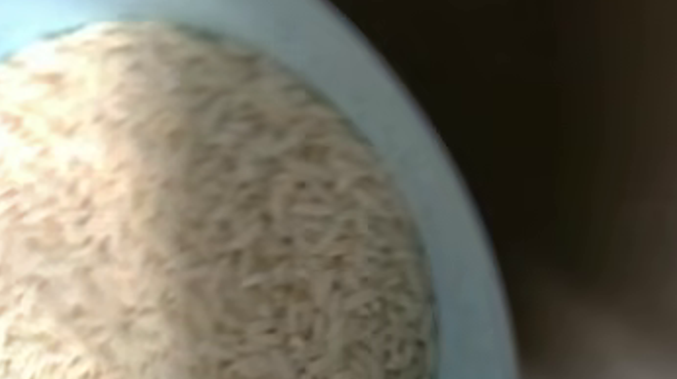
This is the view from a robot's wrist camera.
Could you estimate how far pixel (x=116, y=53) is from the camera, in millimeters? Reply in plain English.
Along the camera's viewing axis, pixel (x=116, y=53) is 106 millimeters out.
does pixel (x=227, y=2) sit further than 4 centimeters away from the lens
yes
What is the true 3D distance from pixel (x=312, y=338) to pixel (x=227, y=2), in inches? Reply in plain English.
The vector from pixel (x=312, y=338) to pixel (x=227, y=2) has a length of 2 inches.
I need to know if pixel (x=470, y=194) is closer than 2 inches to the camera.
no
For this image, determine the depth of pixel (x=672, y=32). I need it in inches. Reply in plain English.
From the viewpoint of this photo, pixel (x=672, y=32) is 4 inches away.
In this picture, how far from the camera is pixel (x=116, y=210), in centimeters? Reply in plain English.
Seen from the camera, pixel (x=116, y=210) lies at a depth of 11 centimeters.
